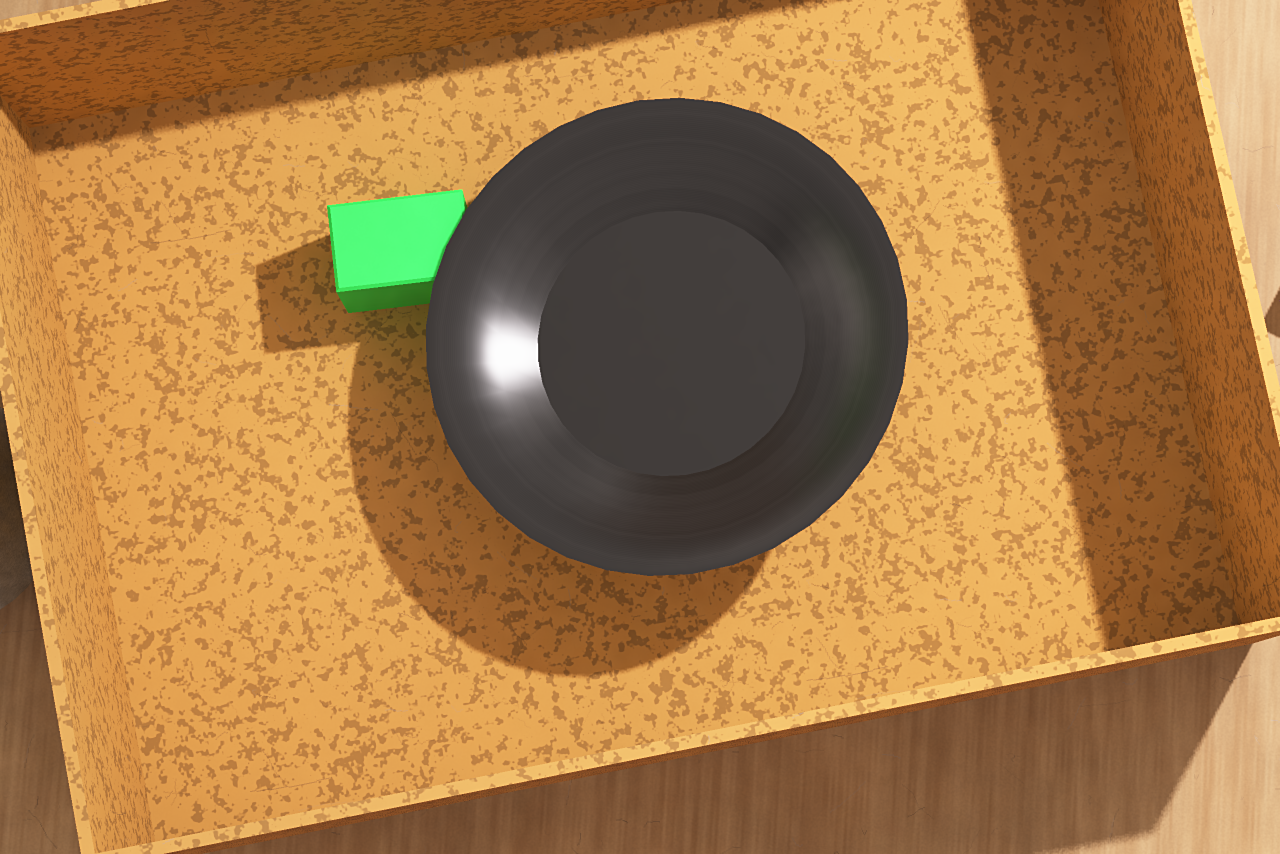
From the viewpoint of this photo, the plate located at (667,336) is 998 millimetres away.
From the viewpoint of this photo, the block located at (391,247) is 1002 millimetres away.
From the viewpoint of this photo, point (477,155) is 1050 millimetres away.
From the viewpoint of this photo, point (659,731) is 1025 millimetres away.
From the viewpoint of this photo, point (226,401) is 1039 millimetres away.
